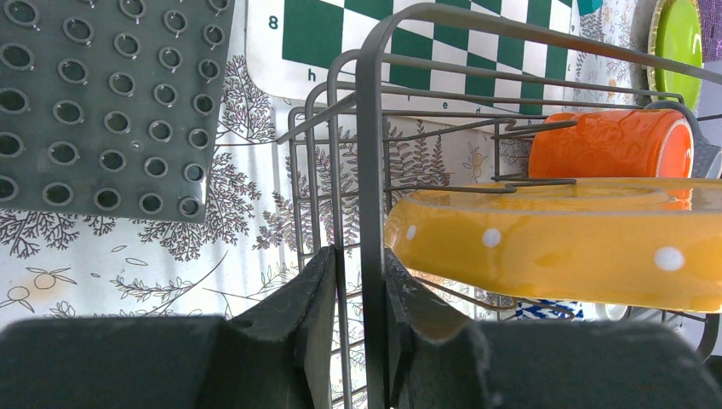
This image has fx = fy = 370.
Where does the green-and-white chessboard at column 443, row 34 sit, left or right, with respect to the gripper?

Right

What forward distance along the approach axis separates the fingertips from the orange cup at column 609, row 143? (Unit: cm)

11.7 centimetres

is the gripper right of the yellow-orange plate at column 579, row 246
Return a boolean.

False

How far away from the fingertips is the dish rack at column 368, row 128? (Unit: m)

0.064 metres

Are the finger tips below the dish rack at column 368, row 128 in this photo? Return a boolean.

True

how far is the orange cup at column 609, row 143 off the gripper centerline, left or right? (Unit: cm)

17.5 centimetres right

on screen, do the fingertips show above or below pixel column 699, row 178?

Below

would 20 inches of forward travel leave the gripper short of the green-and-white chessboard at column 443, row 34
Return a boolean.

False

